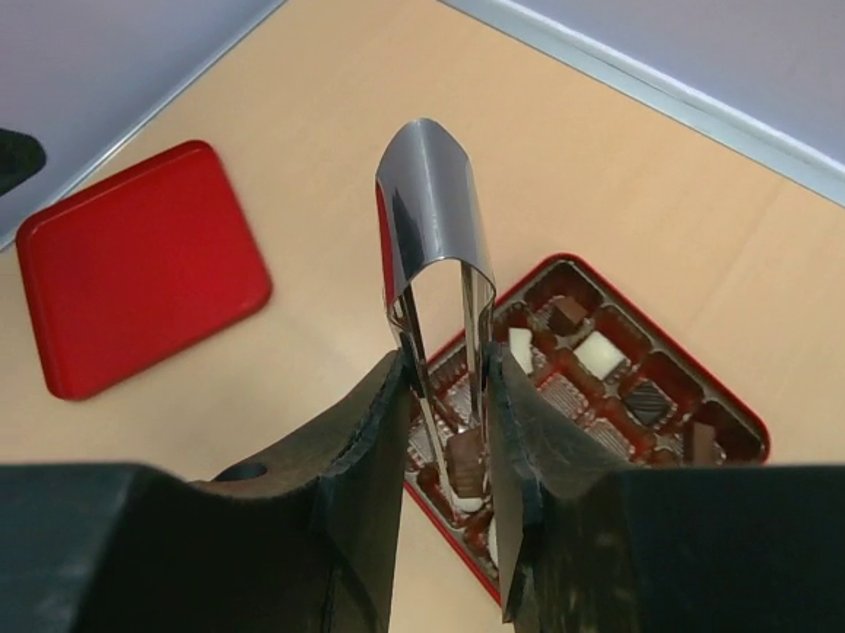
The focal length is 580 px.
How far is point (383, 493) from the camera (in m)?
0.099
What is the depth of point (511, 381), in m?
0.117
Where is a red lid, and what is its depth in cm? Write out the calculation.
Pixel: (143, 261)
Opposite edges: (33, 319), (243, 214)
Size in pixels = √((243 − 33)² + (319 − 214)²) = 235 px
Real size ≈ 18.8 cm
Distance from the camera = focal length × real size ÷ size in pixels = 580 × 18.8 ÷ 235 = 46.4 cm
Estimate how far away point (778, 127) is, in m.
0.484
